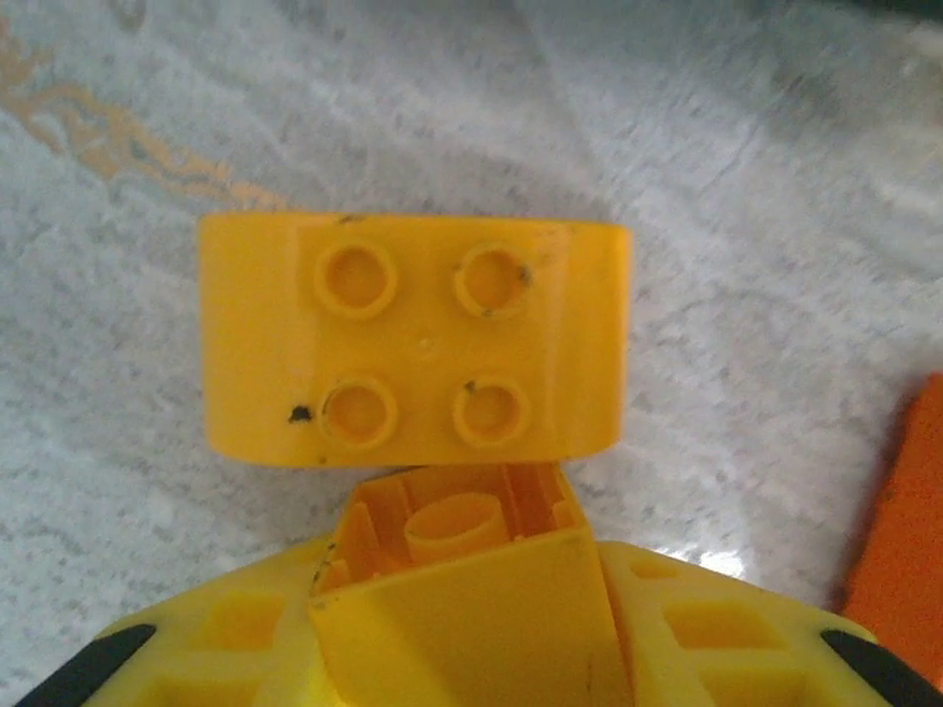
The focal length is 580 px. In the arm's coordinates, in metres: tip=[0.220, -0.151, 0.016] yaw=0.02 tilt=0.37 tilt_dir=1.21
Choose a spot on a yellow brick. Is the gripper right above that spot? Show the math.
Yellow brick: at (458, 581)
Spot straight below the gripper: (486, 571)
Error right in the picture ≈ -0.007 m
Error up in the picture ≈ 0.013 m
Picture right, in the arm's axes = (cos(yaw), sin(yaw)) = (cos(0.02), sin(0.02)) = (1.000, 0.020)
Picture up, in the arm's axes = (-sin(yaw), cos(yaw)) = (-0.020, 1.000)
Move = error right × picture right + error up × picture up = -0.007 × (1.000, 0.020) + 0.013 × (-0.020, 1.000) = (-0.007, 0.013) m
Target = tip + move = (0.220, -0.151) + (-0.007, 0.013) = (0.213, -0.138) m
Length of the move = √((-0.007)² + 0.013²) = 0.015 m
Lined up (within 0.02 m)? 0.015 < 0.02, so yes
